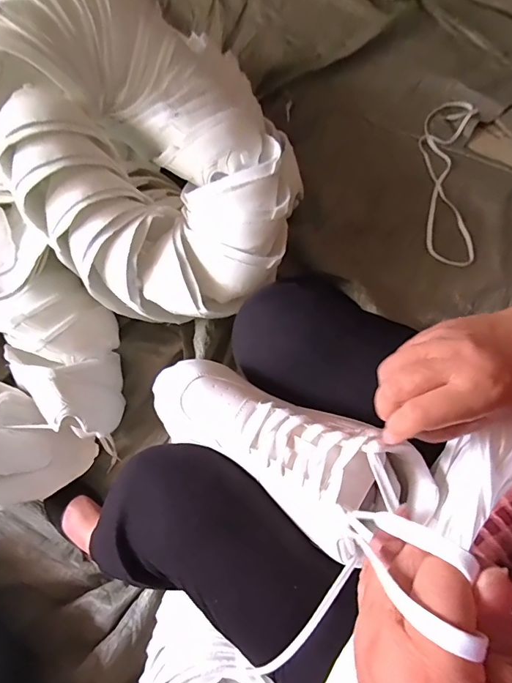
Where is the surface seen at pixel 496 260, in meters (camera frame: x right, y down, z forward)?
(0.502, -0.157, 0.968)

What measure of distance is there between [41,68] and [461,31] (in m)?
0.968

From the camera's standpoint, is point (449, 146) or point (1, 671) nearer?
point (1, 671)

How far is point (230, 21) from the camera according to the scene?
3.912ft

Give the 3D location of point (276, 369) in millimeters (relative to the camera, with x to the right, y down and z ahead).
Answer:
(17, 27, 378)

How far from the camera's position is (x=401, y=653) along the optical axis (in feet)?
0.513

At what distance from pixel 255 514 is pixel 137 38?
2.395 feet

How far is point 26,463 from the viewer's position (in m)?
0.736

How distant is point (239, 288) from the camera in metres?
0.730

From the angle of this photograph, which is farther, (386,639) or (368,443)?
(368,443)

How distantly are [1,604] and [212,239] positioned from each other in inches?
26.57

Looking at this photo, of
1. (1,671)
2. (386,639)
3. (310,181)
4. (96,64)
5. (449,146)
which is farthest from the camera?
(449,146)

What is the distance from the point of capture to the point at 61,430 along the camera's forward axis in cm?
77.1

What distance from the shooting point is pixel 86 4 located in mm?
700

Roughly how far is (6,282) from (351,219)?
653 mm

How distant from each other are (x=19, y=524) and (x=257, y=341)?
0.658m

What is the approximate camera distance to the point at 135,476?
35.7 centimetres

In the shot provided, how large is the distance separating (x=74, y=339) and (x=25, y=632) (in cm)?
48.9

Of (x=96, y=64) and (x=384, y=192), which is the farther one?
(x=384, y=192)

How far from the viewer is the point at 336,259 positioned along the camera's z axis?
35.75 inches

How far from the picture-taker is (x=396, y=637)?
0.530 ft

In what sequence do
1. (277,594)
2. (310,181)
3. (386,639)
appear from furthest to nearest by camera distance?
(310,181), (277,594), (386,639)

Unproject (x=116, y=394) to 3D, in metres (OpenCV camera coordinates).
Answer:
(-0.249, 0.100, 0.767)
